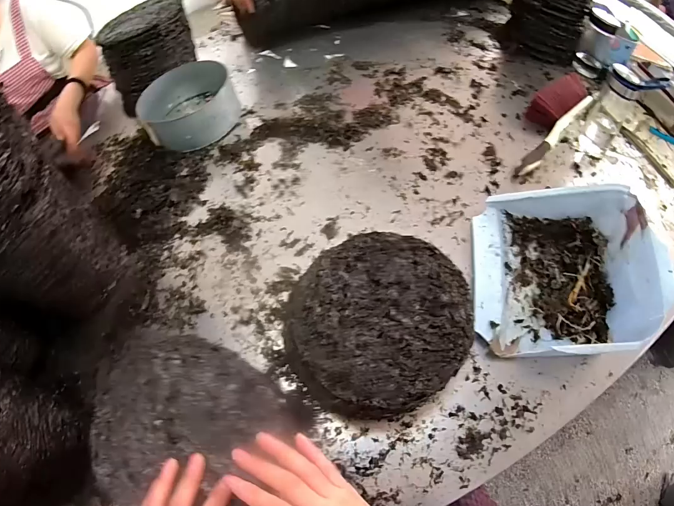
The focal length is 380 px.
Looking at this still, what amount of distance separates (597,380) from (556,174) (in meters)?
0.35

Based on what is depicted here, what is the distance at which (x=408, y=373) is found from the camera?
1.227ft

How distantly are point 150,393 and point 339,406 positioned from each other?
0.637ft

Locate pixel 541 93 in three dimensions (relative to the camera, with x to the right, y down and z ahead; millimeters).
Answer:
(405, -321, 628)

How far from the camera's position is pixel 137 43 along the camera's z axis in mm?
581

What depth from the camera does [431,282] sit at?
41.5cm

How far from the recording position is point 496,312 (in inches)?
18.30

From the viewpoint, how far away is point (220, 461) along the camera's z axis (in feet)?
0.97

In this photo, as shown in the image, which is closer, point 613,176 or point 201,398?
point 201,398

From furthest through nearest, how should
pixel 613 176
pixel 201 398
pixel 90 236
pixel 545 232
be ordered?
pixel 613 176 → pixel 545 232 → pixel 90 236 → pixel 201 398

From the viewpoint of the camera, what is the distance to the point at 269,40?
2.632 feet

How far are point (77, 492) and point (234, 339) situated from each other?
1.127 feet

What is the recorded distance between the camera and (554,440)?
0.96 metres

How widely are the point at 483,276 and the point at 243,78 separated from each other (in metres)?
0.63

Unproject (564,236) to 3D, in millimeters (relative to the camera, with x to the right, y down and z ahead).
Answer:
(348, -35, 512)

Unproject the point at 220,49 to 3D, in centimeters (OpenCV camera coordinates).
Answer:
(-27.3, -52.1, 83.4)

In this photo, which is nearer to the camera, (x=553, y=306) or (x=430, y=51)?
(x=553, y=306)

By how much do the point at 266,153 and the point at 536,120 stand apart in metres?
0.52

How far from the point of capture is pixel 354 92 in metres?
0.71

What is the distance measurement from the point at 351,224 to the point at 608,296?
392mm

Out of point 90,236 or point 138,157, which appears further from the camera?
point 138,157

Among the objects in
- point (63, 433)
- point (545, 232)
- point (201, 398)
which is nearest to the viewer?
point (201, 398)

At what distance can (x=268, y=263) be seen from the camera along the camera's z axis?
0.54 m
